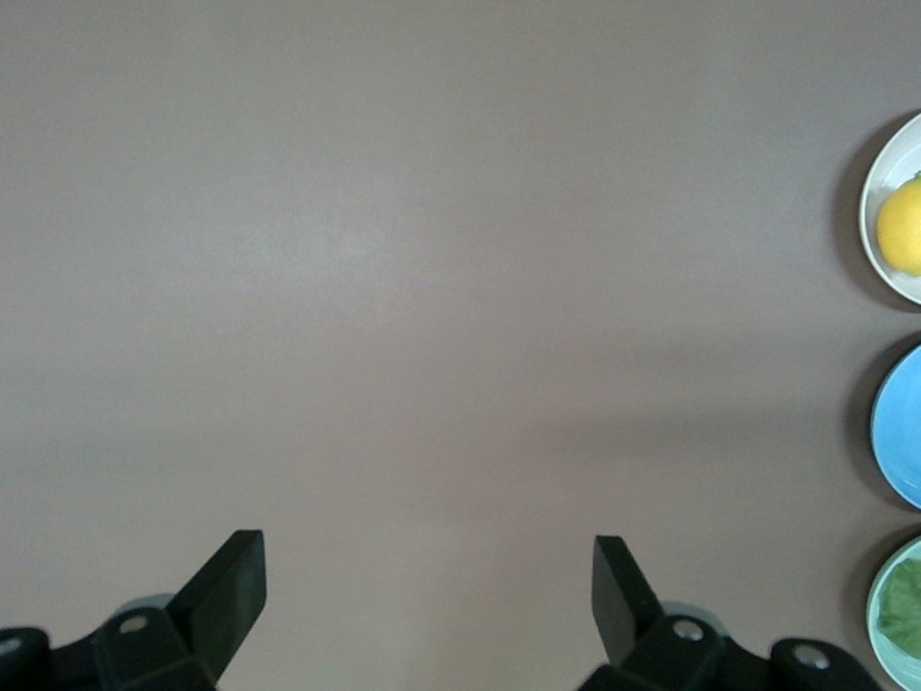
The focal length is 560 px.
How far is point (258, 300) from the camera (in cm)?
58.3
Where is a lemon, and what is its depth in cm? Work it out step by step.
Position in the image: (900, 215)
Opposite edges: (898, 187), (898, 269)
Apparent size = 269 - 187 = 82 px
Real size ~ 7.6 cm
Depth = focal length * real size / apparent size = 560 * 7.6 / 82 = 51.9 cm
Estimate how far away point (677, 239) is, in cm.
55.4
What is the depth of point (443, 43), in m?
0.540
